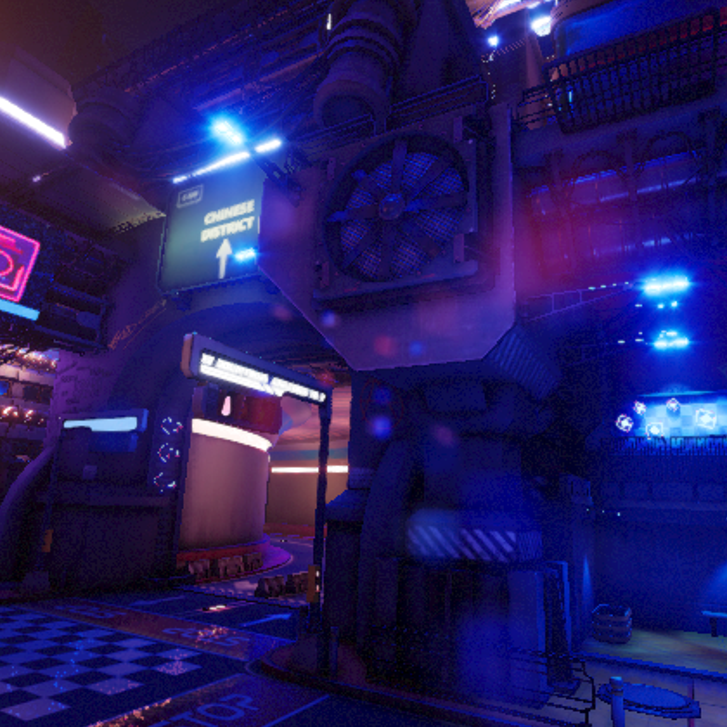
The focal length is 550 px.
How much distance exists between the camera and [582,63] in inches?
1397

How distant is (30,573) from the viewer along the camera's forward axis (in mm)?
22040

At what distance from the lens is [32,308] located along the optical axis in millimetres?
23236

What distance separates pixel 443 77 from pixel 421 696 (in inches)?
896

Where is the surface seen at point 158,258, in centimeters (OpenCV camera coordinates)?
(-986, -505, 2636)

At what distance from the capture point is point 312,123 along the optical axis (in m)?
24.0

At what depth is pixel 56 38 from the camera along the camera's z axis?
70.0 metres

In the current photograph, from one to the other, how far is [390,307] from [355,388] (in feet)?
20.9

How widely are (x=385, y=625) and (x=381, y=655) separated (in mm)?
1138

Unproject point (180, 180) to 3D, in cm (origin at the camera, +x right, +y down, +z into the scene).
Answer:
(-853, -853, 2563)

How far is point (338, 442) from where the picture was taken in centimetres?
6253

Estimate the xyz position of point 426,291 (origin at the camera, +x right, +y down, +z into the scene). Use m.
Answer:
(1.37, -1.58, 12.16)

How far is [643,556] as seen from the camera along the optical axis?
21374 millimetres

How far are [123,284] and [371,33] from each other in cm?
1639

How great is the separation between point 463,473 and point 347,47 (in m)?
14.9

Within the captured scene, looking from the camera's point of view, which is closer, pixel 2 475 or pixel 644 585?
pixel 644 585

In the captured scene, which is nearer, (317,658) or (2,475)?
(317,658)

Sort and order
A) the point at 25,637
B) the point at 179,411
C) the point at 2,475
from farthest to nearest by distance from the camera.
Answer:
1. the point at 2,475
2. the point at 179,411
3. the point at 25,637

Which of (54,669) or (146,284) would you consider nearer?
(54,669)

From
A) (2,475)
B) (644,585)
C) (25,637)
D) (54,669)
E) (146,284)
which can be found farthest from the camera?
(2,475)

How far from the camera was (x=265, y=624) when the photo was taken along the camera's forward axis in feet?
63.5

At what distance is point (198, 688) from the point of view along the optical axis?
12534 millimetres

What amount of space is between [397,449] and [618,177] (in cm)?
974
